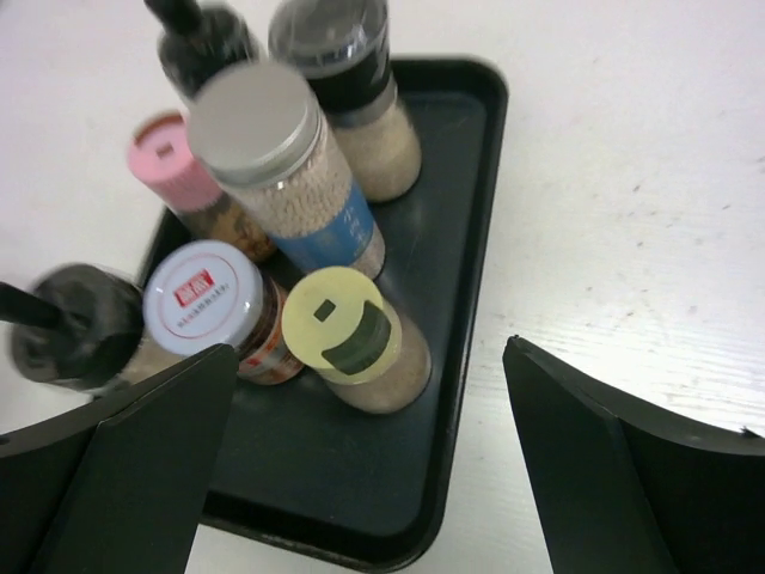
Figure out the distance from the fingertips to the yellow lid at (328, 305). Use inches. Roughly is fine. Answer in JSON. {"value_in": 2}
